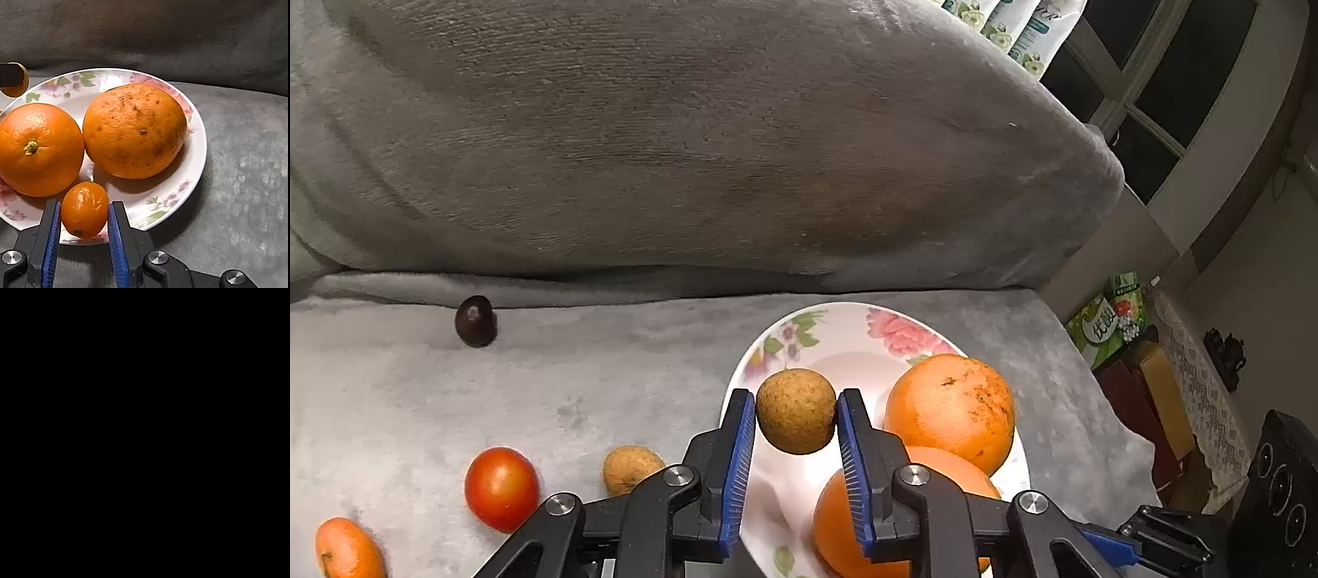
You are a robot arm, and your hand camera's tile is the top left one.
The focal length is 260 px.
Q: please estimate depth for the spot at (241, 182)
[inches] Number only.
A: 7.8
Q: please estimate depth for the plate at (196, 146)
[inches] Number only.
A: 7.4
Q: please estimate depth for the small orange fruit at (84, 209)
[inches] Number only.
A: 4.5
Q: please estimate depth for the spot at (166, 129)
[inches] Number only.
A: 6.5
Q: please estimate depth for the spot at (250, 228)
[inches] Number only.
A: 6.7
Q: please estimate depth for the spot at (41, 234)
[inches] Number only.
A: 3.4
